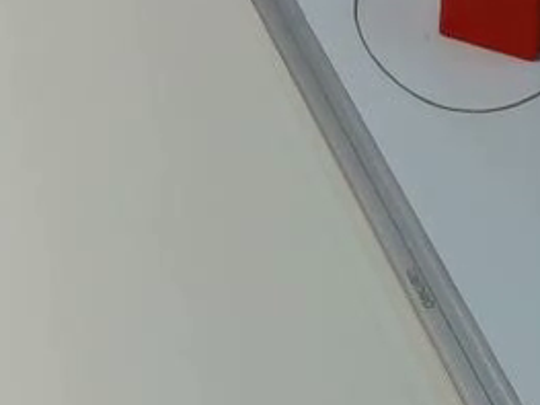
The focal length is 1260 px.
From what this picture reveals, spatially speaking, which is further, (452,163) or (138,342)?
(452,163)

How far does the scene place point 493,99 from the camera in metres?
0.580

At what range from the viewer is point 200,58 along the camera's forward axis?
24.47 inches

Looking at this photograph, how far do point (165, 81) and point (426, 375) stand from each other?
212 mm

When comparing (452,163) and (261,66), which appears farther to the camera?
(261,66)

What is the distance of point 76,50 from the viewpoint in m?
0.630

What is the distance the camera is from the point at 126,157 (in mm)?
574

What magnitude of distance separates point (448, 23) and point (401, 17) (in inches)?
1.24

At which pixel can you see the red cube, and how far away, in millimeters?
(514, 3), 578 millimeters

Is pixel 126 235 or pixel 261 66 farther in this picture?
pixel 261 66

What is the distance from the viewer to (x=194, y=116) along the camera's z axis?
592 millimetres

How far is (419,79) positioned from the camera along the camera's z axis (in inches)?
23.37

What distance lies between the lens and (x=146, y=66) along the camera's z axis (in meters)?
0.619

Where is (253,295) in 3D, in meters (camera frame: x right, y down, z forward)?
(-0.007, 0.037, 0.510)

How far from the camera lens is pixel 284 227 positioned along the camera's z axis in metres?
0.537

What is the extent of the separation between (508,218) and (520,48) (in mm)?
104

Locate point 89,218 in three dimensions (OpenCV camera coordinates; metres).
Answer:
(-0.078, 0.007, 0.547)

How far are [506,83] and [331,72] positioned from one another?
0.082 m
